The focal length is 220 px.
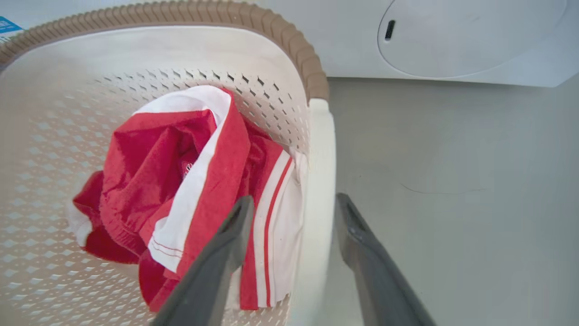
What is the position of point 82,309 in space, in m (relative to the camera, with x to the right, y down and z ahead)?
(-0.188, 0.134, 0.189)

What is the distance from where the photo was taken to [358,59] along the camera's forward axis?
0.20 meters

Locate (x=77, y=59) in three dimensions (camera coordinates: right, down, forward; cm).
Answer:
(-16.9, -8.2, 16.8)

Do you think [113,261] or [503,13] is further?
[113,261]

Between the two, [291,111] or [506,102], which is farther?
[506,102]

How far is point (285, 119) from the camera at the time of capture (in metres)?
0.18

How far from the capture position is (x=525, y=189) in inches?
8.09

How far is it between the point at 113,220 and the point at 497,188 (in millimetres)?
358

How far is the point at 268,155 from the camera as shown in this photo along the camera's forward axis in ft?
0.64

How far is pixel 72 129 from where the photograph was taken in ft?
0.70

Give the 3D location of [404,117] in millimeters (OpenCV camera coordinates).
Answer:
(128, -50, 246)

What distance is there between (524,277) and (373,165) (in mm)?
169

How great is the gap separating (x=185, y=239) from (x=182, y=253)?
0.01m

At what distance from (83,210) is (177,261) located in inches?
5.11

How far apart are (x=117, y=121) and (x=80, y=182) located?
0.08 metres

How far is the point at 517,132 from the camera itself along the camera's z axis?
21.7 cm

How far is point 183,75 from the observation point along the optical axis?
17.5 centimetres

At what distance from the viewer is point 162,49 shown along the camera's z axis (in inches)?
6.15

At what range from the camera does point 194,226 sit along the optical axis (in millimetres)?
165

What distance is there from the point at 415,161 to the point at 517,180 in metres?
0.10
